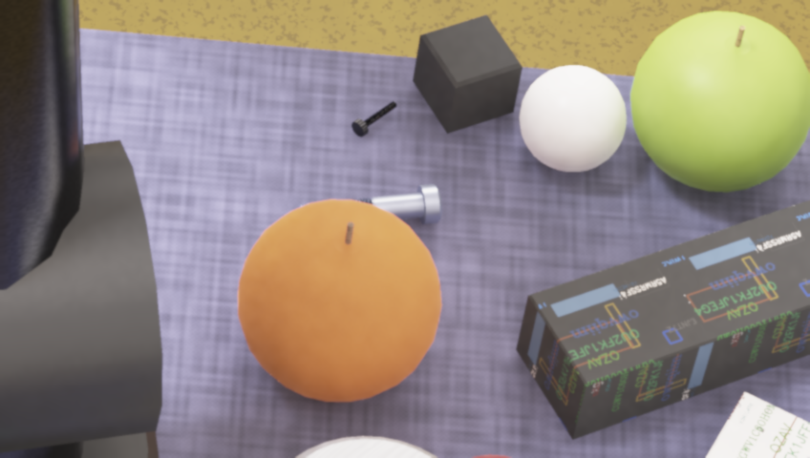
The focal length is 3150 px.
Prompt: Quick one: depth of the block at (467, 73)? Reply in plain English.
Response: It's roughly 4.1 feet from the lens.

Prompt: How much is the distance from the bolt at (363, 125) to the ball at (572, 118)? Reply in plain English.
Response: I get 0.3 feet.

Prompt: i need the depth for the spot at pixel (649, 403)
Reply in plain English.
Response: It's roughly 3.9 feet from the lens.

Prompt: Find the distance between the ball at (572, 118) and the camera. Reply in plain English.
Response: 4.1 feet or so.

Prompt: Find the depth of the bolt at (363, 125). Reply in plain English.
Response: Its depth is about 4.1 feet.

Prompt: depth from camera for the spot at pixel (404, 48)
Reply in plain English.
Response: It's roughly 7.0 feet from the lens.

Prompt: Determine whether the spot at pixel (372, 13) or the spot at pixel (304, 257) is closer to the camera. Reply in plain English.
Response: It looks like the spot at pixel (304, 257) is nearer.

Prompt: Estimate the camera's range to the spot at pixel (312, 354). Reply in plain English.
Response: Estimated at 3.7 feet.

